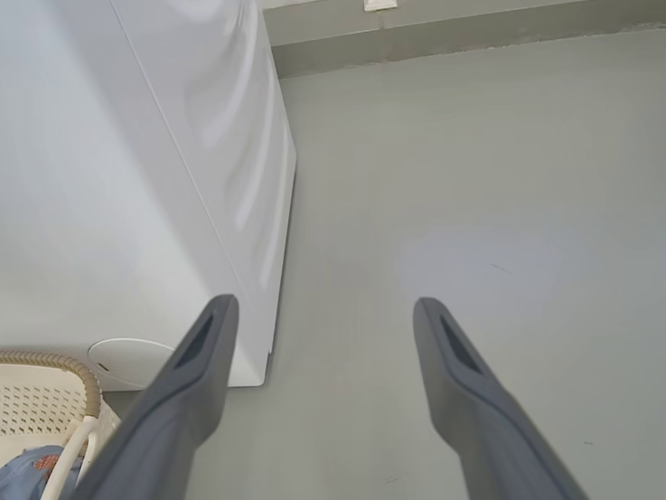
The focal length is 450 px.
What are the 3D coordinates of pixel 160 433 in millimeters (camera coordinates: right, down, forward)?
(-27, 29, 70)

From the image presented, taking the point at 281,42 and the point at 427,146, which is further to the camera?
the point at 281,42

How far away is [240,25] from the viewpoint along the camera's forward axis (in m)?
0.454

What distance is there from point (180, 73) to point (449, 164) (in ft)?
1.524

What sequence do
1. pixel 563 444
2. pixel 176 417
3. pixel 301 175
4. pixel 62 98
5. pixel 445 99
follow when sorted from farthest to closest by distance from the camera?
pixel 445 99 > pixel 301 175 > pixel 563 444 > pixel 62 98 > pixel 176 417

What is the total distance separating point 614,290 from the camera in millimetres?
489

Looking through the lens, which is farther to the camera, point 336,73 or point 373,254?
point 336,73

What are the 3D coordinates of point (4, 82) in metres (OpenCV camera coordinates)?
(-0.164, -0.084, 0.212)

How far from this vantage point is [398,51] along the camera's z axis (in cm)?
91.4

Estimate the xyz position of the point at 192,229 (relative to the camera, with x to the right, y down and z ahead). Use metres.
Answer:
(-0.101, -0.015, 0.319)

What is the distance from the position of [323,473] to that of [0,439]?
0.356 metres

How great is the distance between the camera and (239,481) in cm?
41.1

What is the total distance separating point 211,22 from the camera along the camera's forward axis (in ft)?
1.223

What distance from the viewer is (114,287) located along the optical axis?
1.094 ft

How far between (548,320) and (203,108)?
0.394 meters

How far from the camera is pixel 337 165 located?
2.367 ft

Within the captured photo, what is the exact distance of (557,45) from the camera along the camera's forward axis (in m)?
0.878

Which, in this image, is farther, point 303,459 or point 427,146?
point 427,146

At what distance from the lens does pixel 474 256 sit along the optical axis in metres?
0.550

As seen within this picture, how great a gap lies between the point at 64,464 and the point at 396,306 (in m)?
0.346

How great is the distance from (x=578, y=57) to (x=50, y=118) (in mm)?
902

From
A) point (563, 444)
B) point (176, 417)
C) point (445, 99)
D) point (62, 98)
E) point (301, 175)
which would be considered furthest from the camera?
point (445, 99)

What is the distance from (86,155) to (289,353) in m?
0.316
